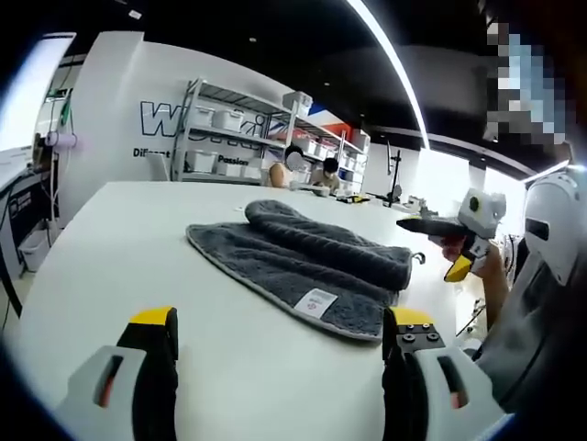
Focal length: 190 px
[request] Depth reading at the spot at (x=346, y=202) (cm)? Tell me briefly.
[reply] Close to 134.5 cm.
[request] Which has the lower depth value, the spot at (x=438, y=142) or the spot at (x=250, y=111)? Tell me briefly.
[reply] Pretty sure it's the spot at (x=250, y=111).
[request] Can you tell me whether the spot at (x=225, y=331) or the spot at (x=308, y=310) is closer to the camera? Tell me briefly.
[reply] Pretty sure it's the spot at (x=225, y=331).
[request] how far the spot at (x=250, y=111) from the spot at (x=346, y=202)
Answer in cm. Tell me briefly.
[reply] About 234.7 cm, straight-line.
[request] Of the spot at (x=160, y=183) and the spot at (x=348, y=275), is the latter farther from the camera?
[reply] no
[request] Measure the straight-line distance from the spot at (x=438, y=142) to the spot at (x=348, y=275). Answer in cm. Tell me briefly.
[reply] Approximately 665.2 cm.
